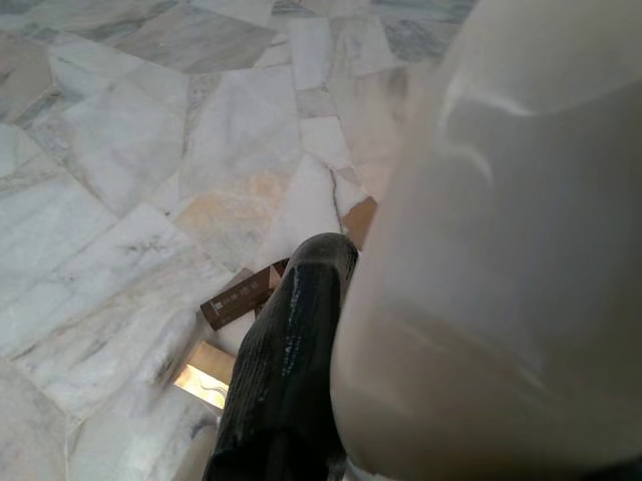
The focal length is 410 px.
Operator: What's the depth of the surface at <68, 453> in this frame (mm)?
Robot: About 665 mm.
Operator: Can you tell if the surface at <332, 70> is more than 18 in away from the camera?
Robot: Yep
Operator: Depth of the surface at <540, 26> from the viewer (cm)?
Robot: It's roughly 6.6 cm from the lens.
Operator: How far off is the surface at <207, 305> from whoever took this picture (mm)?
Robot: Close to 741 mm.
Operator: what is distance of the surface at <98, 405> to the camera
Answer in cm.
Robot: Depth: 70.0 cm.
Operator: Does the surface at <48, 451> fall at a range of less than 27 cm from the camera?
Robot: Nope
